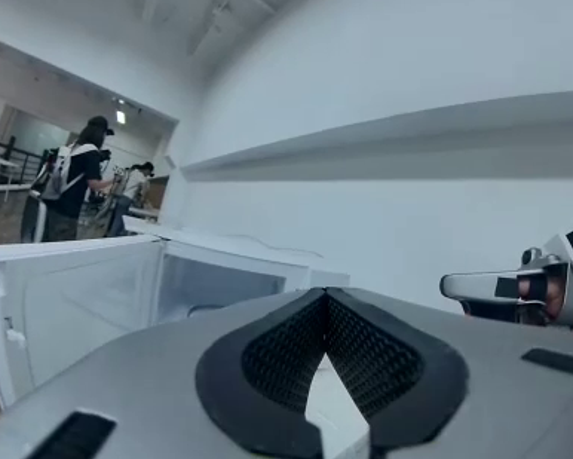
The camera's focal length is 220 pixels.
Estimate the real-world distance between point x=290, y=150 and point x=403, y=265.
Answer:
About 2.6 ft apart.
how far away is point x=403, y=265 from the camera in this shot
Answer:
It's about 2.1 ft away.
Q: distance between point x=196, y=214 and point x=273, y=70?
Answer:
Straight line: 5.3 ft.
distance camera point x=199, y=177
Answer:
About 8.1 ft from the camera.
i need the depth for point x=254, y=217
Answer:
4.5 ft or so.
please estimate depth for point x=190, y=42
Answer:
About 8.1 ft.
